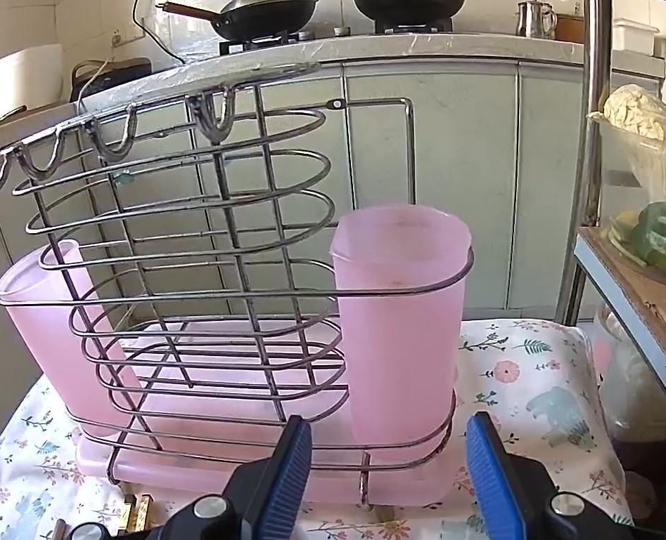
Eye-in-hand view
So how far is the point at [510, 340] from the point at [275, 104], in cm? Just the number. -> 84.2
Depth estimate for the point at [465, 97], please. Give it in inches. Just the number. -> 35.5
